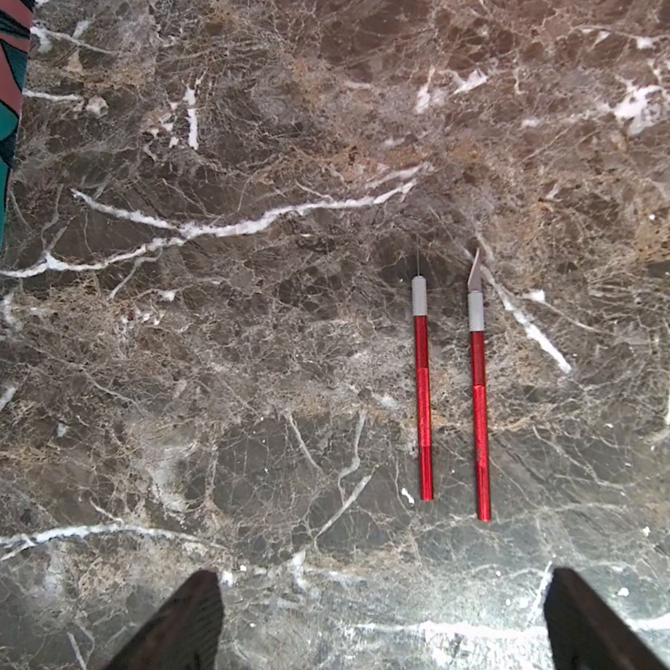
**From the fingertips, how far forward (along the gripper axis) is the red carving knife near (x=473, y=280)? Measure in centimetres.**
17.4

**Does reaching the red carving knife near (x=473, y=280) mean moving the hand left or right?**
right

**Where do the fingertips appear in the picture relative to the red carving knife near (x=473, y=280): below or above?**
below

